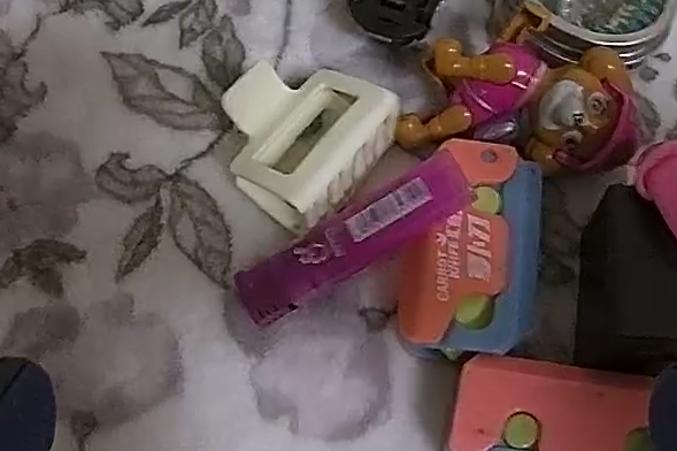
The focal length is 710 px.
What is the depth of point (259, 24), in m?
0.28
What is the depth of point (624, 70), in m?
0.23
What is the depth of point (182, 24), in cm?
28.1
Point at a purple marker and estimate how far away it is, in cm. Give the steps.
Pixel: (340, 246)
Edges: (243, 304), (464, 174)
Span in the image = √((464 − 243)² + (304 − 174)²) = 256 px
Physical span ≈ 7.9 cm
Distance from the camera = focal length × physical span / span in the image = 710 × 7.9 / 256 = 21.9 cm
